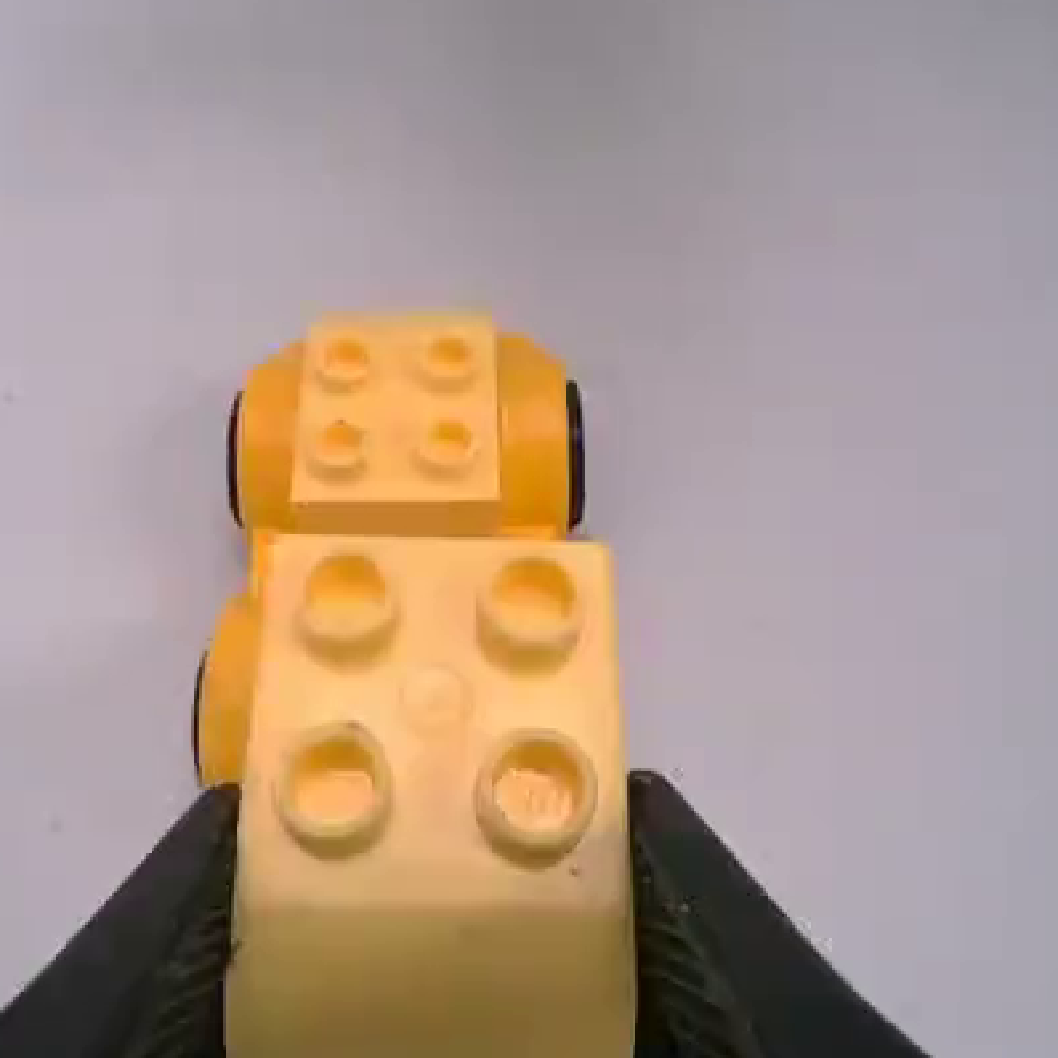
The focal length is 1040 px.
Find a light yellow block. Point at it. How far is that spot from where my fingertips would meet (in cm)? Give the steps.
Where the fingertips would meet: pixel (434, 836), depth ≈ 9.5 cm
Light yellow block: pixel (434, 867), depth ≈ 8.2 cm
Forward = object depth − fingertip depth = 8.2 − 9.5 = -1.3 cm
Right of the fingertips ≈ 0.0 cm
Down from the fingertips ≈ -0.2 cm
Distance = √(forward² + right² + down²) = √((-1.3)² + 0.0² + (-0.2)²) = 1.3 cm
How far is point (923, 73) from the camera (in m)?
0.26
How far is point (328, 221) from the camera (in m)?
0.24
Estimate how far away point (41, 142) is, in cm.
26.4
